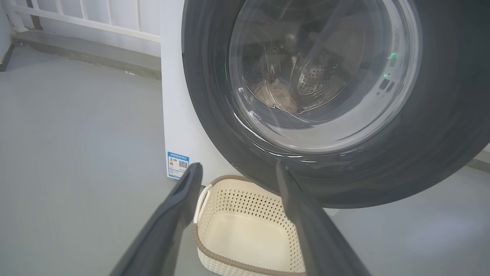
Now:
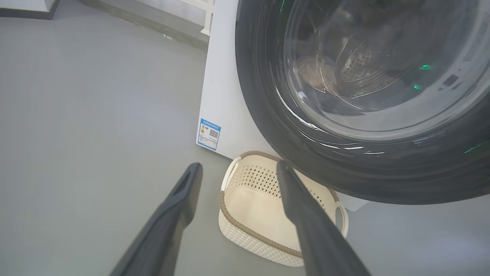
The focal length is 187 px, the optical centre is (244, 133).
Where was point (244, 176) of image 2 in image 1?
[220, 202]
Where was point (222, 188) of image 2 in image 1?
[195, 221]
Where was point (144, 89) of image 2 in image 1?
[109, 128]
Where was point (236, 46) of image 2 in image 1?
[187, 80]
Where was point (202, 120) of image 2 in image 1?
[169, 153]
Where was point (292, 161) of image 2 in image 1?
[260, 180]
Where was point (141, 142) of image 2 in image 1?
[109, 185]
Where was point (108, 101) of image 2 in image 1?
[70, 148]
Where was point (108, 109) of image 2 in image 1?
[70, 156]
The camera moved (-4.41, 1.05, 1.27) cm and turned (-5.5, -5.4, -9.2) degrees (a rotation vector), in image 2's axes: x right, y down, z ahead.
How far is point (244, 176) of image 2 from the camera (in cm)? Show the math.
Same point in image 1: (220, 202)
Lens distortion: small
Without the rotation = (220, 202) rotated by (5.5, 5.4, 9.2) degrees = (229, 179)
Disparity in x = 229 - 244 = -15 px
Pixels from centre = 229 - 244 = -15 px
Depth = (focal length × move right - pixels from centre × move ahead) / disparity = (187 × (-4.41) - (-15) × 1.27) / (-15) = (-824.67 - (-19.05)) / (-15) = -805.62 / (-15) = 53.7 cm
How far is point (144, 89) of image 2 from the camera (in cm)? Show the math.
Same point in image 1: (109, 128)
Lens distortion: small
Without the rotation = (109, 128) rotated by (5.5, 5.4, 9.2) degrees = (136, 92)
Disparity in x = 136 - 144 = -8 px, too small to triangulate
Estimated depth ≈ 73.3 cm
